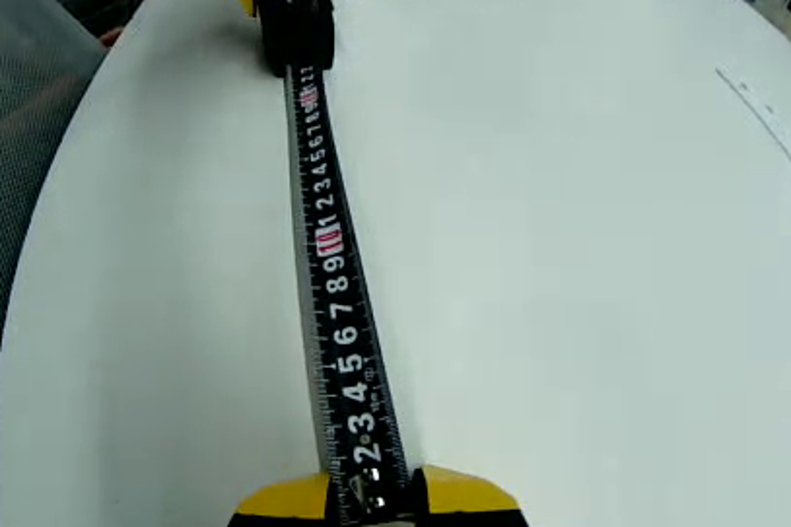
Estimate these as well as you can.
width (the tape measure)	2.5 centimetres
